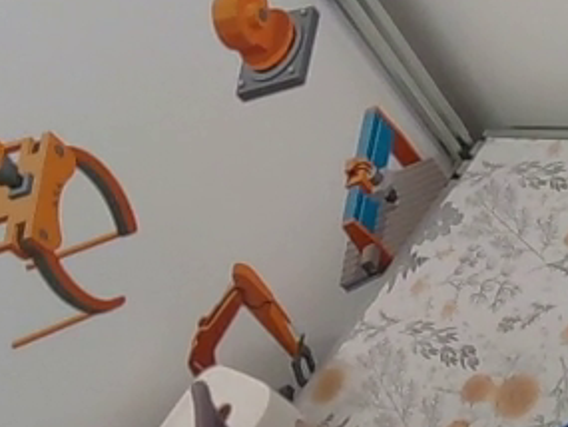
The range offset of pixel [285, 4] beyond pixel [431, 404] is 162mm.
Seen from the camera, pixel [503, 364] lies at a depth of 621mm.
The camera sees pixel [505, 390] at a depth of 601mm.
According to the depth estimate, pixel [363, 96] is 866mm from the camera.
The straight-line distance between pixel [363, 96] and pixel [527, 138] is 182mm.
